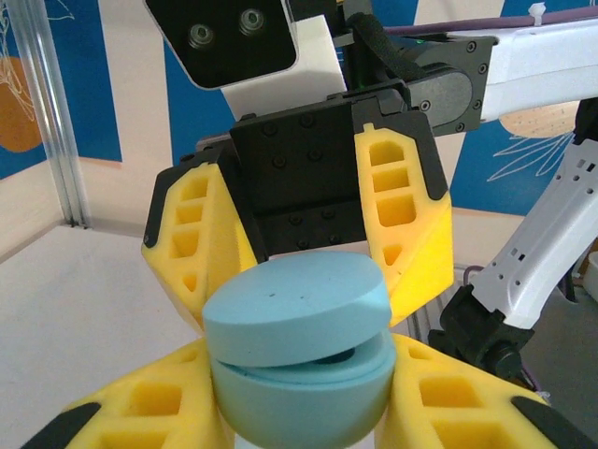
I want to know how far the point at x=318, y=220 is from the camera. Around 17 centimetres
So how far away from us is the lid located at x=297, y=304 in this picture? Around 7 centimetres
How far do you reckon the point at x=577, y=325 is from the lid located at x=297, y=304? Around 75 centimetres
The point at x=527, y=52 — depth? Around 24 centimetres
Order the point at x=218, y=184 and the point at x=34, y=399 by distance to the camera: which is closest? The point at x=218, y=184
